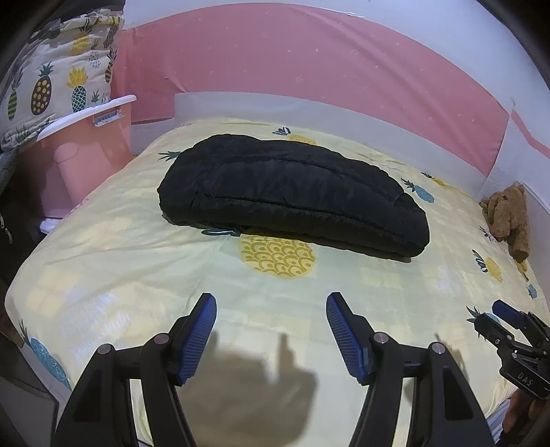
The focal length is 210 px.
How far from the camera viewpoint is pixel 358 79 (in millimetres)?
618

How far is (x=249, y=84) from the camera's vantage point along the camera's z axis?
0.704 metres

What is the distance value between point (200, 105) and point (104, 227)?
2.501 ft

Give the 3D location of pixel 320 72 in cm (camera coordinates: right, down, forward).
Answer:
(19.2, -66.7, 63.2)

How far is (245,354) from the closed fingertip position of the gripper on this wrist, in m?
0.116

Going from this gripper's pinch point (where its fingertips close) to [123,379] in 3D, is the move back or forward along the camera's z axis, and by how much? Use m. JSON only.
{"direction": "back", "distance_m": 0.075}

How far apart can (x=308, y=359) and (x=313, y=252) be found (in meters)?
0.178

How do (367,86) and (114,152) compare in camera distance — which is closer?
(114,152)

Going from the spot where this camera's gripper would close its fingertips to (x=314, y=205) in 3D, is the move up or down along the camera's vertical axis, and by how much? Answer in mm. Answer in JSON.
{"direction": "up", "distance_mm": 86}

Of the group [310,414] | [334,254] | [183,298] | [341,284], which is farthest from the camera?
[334,254]

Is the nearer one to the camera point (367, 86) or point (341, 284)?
point (341, 284)

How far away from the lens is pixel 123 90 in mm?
700

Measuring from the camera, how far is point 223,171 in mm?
318

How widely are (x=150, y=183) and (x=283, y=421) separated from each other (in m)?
0.492

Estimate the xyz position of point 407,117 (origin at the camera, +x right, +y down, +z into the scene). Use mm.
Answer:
(589, -536, 667)

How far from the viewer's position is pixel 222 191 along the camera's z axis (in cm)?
30.7

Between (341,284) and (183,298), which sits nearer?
(183,298)

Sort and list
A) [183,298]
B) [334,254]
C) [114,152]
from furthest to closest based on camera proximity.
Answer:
[114,152]
[334,254]
[183,298]

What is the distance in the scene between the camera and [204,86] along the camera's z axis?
0.717 metres

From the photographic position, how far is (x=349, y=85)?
2.119 ft

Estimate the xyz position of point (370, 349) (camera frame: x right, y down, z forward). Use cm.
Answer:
(3.9, 4.4, 6.9)

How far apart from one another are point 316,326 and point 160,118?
1114 mm

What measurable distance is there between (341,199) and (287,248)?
0.381ft

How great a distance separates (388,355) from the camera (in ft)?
0.206

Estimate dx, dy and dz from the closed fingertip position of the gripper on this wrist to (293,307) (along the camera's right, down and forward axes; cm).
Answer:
(2.6, 5.1, 12.6)

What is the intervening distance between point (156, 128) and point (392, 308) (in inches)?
46.98

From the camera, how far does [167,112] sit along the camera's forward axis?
0.807 m
